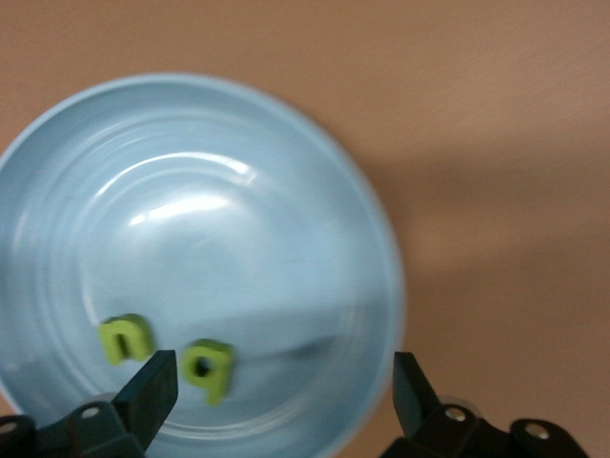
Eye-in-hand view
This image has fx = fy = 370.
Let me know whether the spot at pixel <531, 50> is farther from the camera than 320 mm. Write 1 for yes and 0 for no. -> 0
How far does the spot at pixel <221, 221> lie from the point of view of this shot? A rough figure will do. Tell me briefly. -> Looks like 180 mm.
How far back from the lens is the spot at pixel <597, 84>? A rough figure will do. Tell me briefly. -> 167 mm from the camera.
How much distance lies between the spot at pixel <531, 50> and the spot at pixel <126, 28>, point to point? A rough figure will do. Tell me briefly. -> Best guess: 189 mm.
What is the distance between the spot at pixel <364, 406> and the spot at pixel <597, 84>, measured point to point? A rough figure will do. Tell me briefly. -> Approximately 181 mm.
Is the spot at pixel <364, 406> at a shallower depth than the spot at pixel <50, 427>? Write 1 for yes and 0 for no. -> 0
